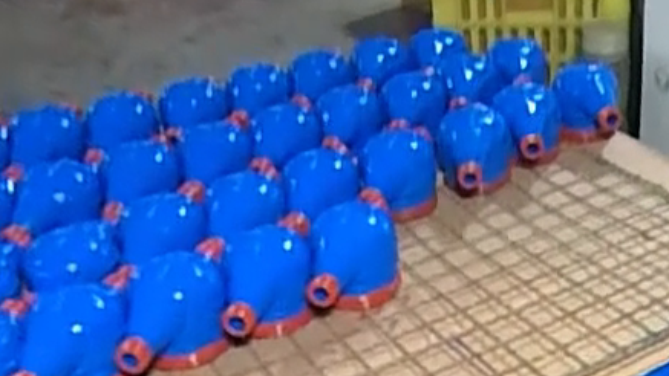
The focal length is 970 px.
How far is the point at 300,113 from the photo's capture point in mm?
1148

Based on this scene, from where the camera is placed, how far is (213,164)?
43.97 inches

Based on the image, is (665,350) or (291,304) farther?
(291,304)

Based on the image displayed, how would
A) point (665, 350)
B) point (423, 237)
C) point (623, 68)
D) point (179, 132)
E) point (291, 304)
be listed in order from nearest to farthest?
point (665, 350) → point (291, 304) → point (423, 237) → point (179, 132) → point (623, 68)

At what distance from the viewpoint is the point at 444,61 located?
1240 millimetres

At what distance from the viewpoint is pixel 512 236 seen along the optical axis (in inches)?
39.27

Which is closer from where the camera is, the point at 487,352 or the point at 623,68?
the point at 487,352

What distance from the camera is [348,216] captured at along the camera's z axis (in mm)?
938

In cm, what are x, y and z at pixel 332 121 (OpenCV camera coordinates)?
(0.0, -7.8, 114.9)

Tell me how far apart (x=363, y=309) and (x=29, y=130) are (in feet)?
1.591

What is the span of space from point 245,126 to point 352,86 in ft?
0.476

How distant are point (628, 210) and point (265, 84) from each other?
0.485 meters

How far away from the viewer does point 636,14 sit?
1321 mm

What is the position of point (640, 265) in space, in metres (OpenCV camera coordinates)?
(0.295, 0.075, 0.905)

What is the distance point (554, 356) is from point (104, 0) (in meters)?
2.119

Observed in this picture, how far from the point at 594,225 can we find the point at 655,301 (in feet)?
0.521

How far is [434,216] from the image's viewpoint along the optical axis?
3.476 ft

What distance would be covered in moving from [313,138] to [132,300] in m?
0.336

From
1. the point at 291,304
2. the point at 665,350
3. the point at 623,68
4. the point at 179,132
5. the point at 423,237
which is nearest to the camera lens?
the point at 665,350

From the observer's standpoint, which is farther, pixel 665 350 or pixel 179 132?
pixel 179 132

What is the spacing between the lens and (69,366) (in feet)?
2.700

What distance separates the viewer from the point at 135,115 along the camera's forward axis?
1.214 meters

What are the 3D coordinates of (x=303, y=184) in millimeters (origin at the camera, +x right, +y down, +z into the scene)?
(-31, -4, 1044)
